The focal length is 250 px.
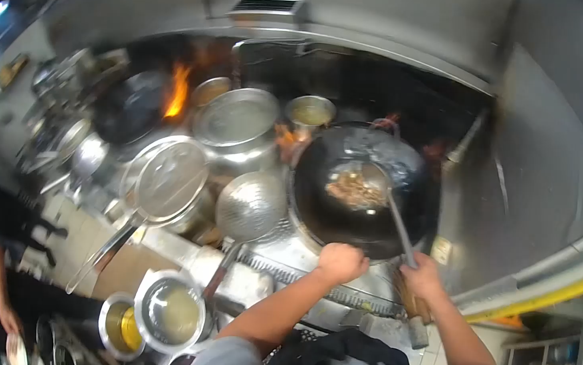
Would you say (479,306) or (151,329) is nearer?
(479,306)

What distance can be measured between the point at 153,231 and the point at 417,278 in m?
0.758

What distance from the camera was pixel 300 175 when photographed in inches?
27.98

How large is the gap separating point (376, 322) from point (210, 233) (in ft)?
1.900

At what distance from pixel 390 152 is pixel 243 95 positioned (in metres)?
0.570

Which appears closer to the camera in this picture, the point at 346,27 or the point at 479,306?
the point at 479,306

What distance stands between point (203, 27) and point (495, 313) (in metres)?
1.390

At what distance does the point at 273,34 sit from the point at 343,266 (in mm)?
770

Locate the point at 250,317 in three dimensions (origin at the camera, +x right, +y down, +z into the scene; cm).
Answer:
(-6.9, 21.3, 34.7)

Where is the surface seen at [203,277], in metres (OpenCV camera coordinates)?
(-0.260, 0.265, 0.643)

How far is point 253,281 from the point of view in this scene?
1.859 feet

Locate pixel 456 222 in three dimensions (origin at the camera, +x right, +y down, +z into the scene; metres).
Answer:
(0.531, 0.113, 0.654)

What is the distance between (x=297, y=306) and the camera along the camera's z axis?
1.301ft

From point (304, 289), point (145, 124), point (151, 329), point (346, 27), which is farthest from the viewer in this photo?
point (145, 124)

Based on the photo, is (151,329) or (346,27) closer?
(151,329)

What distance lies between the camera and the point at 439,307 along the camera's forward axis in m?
0.343

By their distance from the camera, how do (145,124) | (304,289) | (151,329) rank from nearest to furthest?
(304,289) < (151,329) < (145,124)

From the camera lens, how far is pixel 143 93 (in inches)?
37.11

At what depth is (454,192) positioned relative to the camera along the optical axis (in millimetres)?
720

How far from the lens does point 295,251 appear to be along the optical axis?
0.740m

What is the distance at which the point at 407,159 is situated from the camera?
74.7cm

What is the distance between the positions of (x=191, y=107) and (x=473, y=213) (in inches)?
43.99

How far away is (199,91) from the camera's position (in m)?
0.988
